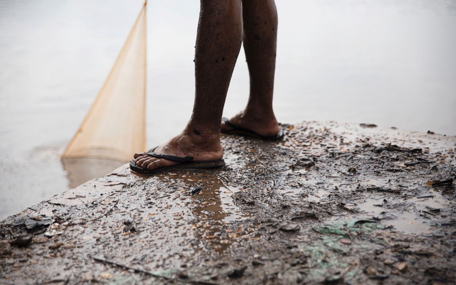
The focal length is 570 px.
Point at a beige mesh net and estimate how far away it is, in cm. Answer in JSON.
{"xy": [118, 105], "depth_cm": 216.2}
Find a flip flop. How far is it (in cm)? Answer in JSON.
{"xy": [175, 159], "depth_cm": 145.3}
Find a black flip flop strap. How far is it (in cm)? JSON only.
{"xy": [170, 157], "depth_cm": 145.5}
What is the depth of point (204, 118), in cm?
146.2
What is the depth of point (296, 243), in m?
1.099
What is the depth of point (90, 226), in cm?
117.3
